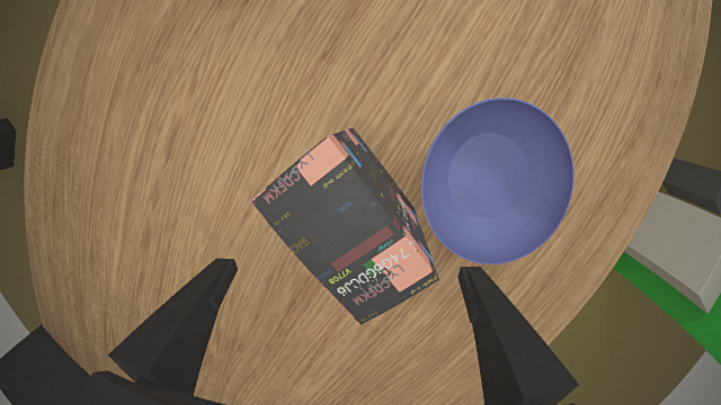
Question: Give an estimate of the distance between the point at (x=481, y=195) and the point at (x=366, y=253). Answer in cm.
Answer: roughly 18 cm

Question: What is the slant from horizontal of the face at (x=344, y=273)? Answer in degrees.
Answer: roughly 0 deg

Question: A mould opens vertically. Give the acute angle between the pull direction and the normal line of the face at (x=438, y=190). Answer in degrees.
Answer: roughly 41 deg

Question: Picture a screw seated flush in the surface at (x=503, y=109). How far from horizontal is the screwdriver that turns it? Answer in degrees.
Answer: roughly 36 deg

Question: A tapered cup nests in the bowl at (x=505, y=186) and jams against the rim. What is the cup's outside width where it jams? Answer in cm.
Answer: roughly 15 cm

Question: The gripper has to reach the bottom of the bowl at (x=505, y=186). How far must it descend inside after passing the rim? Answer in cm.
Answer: roughly 4 cm

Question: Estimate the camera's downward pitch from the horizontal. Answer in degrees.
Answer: roughly 74 deg

